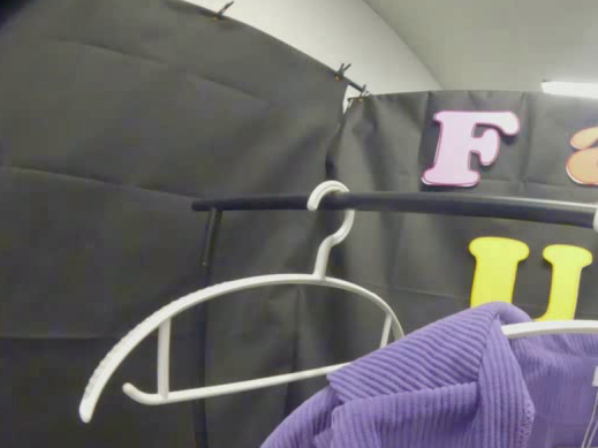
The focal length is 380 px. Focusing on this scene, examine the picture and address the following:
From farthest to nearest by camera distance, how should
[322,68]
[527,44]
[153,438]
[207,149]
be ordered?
[527,44]
[322,68]
[207,149]
[153,438]

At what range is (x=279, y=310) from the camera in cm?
111.5

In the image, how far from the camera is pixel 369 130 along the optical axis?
1.376 metres

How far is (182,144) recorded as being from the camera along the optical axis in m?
1.034

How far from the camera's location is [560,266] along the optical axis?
78.3cm

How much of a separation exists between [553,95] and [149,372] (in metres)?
1.609

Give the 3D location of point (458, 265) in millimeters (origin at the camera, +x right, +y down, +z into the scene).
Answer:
(445, 126, 957)

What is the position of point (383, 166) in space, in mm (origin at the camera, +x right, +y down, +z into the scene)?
(283, -235, 1265)

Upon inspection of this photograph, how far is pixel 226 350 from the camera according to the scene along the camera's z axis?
3.286ft

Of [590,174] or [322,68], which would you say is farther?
[322,68]

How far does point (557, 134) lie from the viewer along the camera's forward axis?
96.2 cm

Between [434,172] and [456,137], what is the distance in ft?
0.569

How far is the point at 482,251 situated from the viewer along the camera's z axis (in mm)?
927

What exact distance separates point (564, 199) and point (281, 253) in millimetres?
897

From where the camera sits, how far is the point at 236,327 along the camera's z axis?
1043 millimetres

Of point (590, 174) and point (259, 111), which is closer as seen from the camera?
point (590, 174)

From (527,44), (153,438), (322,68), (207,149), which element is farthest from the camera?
(527,44)

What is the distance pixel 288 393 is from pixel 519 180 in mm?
1051

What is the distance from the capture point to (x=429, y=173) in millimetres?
1159

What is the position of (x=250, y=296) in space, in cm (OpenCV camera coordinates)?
(-15.3, 24.0, 109.8)

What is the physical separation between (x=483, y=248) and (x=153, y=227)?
35.78 inches

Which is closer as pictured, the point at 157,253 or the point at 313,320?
the point at 157,253

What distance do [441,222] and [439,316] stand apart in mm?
320
